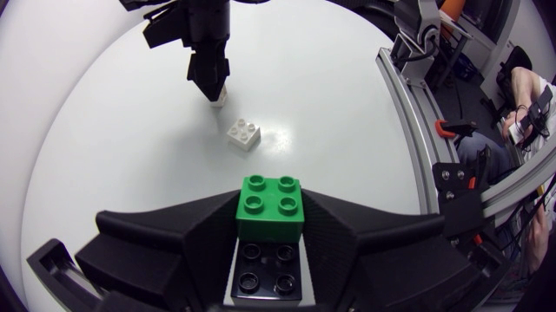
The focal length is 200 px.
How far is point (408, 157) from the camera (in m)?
0.24
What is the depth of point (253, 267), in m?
0.08
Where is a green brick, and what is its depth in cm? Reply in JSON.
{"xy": [269, 215], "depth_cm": 8.2}
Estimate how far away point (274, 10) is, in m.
0.50
